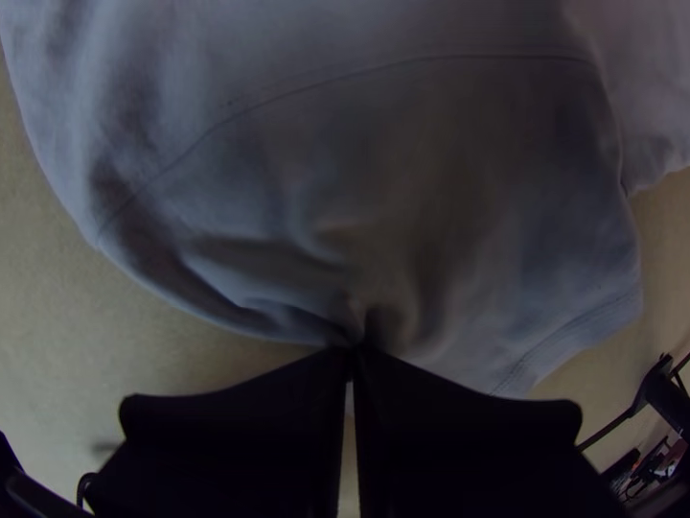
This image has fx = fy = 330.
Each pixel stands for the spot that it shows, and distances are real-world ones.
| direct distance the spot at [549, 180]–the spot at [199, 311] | 121 millimeters. |
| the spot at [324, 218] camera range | 90 millimeters. |
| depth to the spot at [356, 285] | 98 millimeters. |
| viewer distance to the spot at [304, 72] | 75 millimeters. |
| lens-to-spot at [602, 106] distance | 79 millimeters. |
